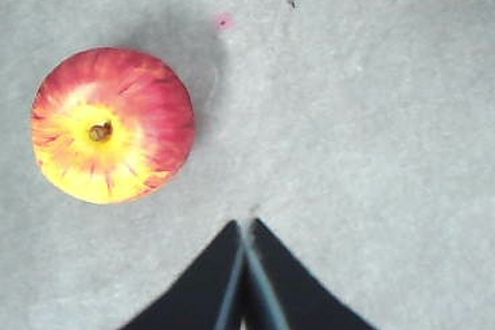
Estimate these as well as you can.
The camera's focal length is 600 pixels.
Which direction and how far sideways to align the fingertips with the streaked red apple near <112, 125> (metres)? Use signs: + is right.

-0.060

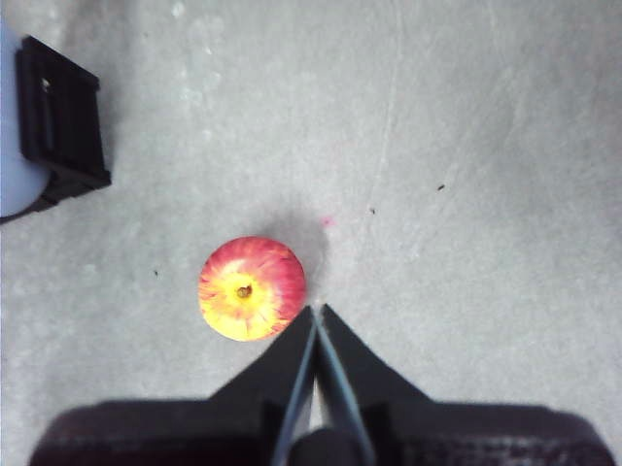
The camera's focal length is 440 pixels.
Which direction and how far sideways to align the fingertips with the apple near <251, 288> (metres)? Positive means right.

-0.045

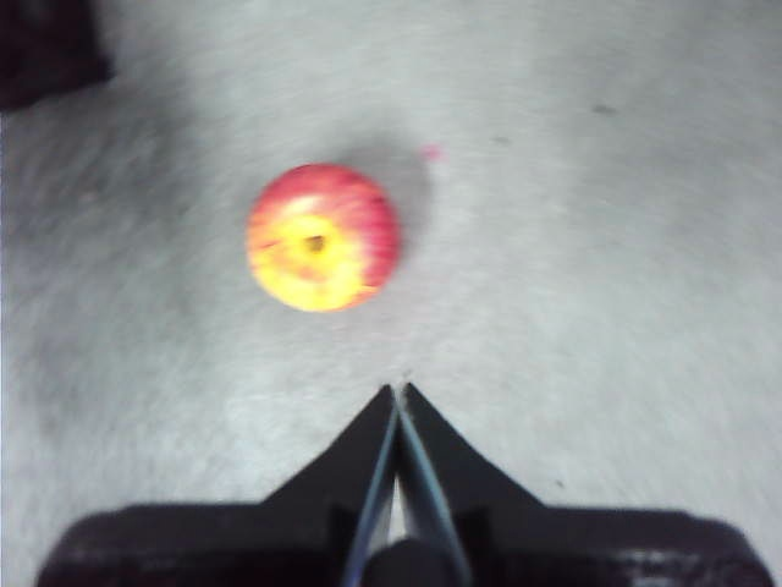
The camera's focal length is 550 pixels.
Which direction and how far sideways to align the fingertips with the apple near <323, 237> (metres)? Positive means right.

-0.036

